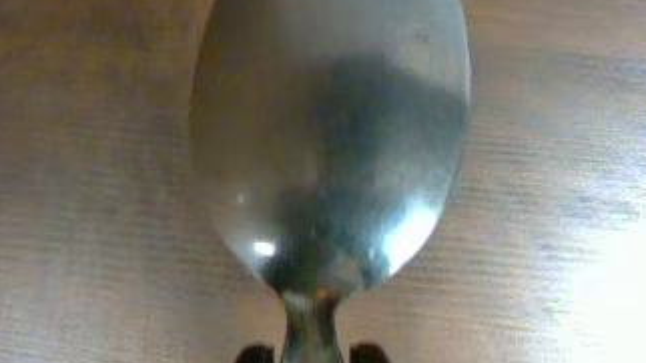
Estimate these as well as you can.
depth at the surface at (364, 83) (cm) = 7.8
camera range to the surface at (277, 135) (cm) = 8.0
the surface at (586, 315) depth estimate (cm) = 10.9
